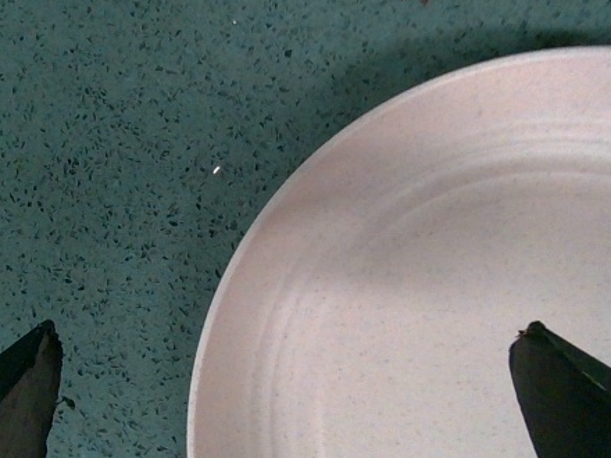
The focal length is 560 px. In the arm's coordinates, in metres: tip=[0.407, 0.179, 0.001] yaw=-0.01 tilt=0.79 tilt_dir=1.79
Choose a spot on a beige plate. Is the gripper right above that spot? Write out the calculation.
Beige plate: pixel (504, 196)
Where the gripper would land: (315, 352)
Error right in the picture ~ 0.062 m
Error up in the picture ~ 0.051 m
Picture right, in the arm's axes = (cos(yaw), sin(yaw)) = (cos(-0.01), sin(-0.01)) = (1.000, -0.010)
Picture up, in the arm's axes = (-sin(yaw), cos(yaw)) = (0.010, 1.000)
Move = error right * picture right + error up * picture up = 0.062 * (1.000, -0.010) + 0.051 * (0.010, 1.000) = (0.063, 0.050) m
New position = tip + move = (0.407, 0.179) + (0.063, 0.050) = (0.470, 0.229) m
Length of the move = sqrt(0.063**2 + 0.050**2) = 0.080 m
Lined up (within 0.02 m)? 0.080 >= 0.02, so no
